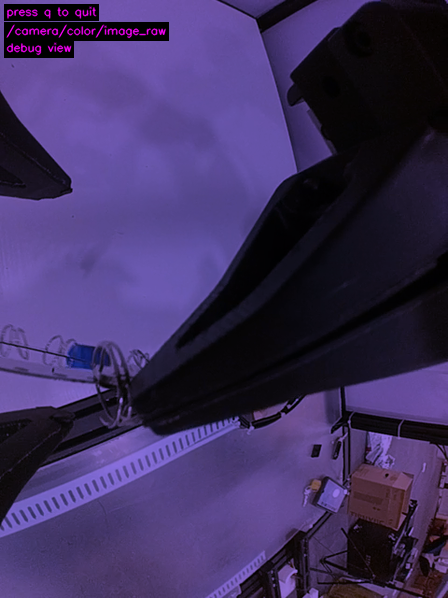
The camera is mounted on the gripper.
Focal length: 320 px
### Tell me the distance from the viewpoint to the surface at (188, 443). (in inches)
16.3

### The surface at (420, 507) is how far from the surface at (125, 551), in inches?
225.0

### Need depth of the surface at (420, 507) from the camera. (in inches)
145.8

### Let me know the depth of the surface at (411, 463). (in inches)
128.1

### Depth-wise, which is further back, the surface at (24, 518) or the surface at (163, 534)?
surface at (163, 534)

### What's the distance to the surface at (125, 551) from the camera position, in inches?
12.9

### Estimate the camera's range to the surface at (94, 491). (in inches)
12.5

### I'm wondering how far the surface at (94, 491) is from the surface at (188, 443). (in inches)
5.8

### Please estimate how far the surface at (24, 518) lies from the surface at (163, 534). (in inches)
8.1

